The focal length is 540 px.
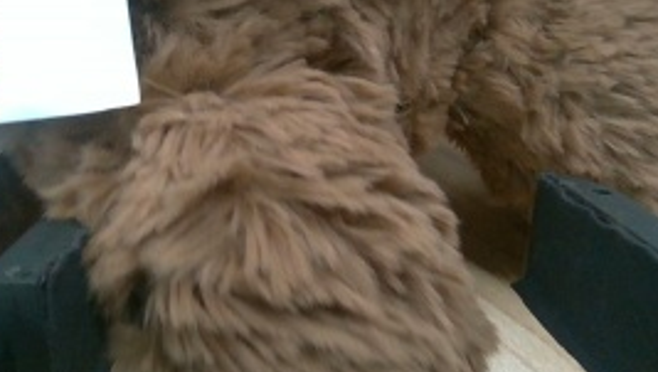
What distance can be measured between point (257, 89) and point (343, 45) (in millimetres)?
24

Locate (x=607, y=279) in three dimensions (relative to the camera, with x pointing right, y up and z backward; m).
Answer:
(0.041, -0.014, -0.083)

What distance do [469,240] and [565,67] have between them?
0.196 ft

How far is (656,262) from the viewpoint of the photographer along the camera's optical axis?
7.5cm

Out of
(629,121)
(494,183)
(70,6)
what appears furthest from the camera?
(494,183)

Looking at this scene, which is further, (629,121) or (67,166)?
(629,121)

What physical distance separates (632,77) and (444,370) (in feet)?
0.340

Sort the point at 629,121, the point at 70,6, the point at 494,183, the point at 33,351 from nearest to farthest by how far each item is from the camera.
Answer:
the point at 33,351, the point at 70,6, the point at 629,121, the point at 494,183

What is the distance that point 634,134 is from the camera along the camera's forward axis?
0.408 ft

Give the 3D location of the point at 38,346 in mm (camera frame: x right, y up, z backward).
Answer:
(-35, -20, -63)

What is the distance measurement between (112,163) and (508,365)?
0.372 ft

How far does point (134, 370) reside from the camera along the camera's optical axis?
0.234 feet

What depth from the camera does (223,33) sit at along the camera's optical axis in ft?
0.349

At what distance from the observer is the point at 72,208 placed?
0.257 ft

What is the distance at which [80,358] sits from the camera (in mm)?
69

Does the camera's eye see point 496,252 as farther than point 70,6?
Yes

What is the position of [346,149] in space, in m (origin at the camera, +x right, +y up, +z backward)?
(0.002, 0.006, -0.080)

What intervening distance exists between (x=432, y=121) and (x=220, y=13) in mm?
71

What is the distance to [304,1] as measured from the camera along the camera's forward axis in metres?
0.110

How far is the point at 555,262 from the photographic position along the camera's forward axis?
3.72 inches

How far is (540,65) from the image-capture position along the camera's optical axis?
0.468 ft

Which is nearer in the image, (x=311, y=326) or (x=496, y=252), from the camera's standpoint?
(x=311, y=326)

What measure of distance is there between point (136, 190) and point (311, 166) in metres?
0.025
